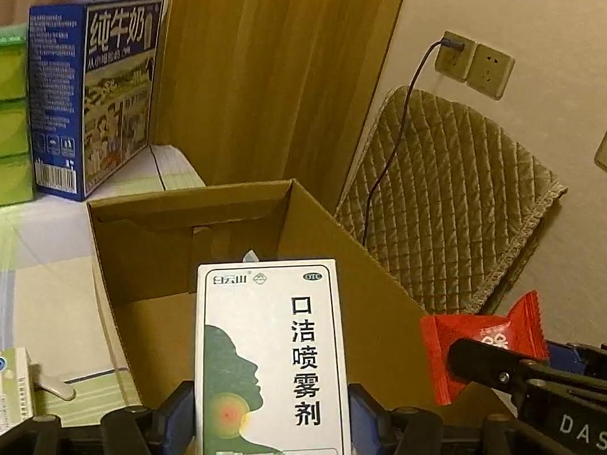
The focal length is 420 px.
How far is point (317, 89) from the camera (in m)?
0.819
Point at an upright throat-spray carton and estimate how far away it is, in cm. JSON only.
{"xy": [272, 381], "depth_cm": 14.6}
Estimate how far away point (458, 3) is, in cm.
63.8
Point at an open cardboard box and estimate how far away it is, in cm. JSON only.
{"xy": [382, 319], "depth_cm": 35.3}
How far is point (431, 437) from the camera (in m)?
0.086
